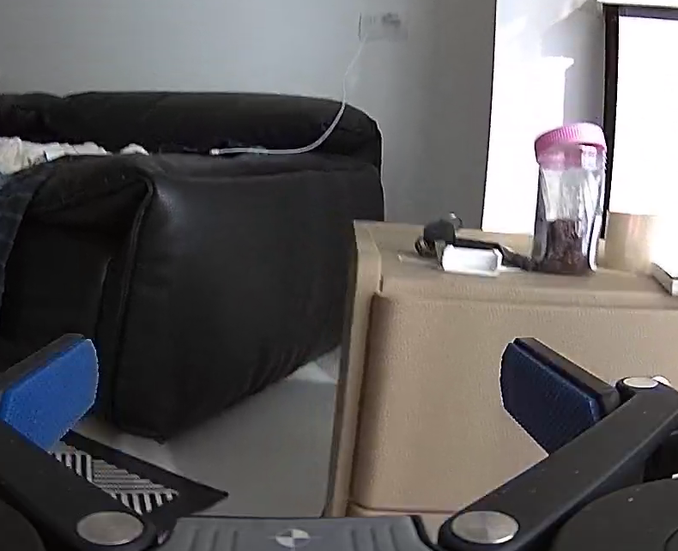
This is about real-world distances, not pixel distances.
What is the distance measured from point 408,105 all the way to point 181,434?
1225 mm

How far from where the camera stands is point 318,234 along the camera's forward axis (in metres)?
1.396

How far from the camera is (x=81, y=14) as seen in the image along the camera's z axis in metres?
2.392

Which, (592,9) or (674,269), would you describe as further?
(592,9)

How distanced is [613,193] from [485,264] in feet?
2.733

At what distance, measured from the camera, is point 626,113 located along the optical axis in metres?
1.136

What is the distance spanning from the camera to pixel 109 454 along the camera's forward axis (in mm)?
1011

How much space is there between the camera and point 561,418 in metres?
0.116

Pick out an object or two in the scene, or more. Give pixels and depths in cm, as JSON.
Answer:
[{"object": "black sofa", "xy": [68, 229], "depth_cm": 104.0}]

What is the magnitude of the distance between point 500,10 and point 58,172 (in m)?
0.993

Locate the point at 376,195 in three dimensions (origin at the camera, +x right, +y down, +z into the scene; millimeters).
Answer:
(103, -220, 1763)

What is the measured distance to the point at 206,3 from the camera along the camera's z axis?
7.038 ft

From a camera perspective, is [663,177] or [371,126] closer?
[663,177]

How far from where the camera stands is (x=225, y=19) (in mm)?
2123

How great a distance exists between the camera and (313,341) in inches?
57.47

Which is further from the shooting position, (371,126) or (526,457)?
(371,126)

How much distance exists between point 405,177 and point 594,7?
835mm

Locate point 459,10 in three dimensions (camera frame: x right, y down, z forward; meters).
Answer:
(0.376, -0.790, 1.802)
